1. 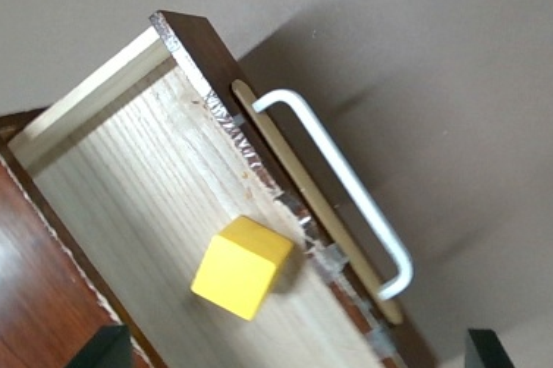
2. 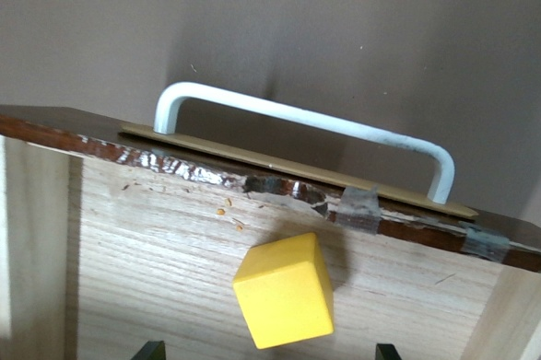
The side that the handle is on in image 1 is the right.
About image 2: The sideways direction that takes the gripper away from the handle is right.
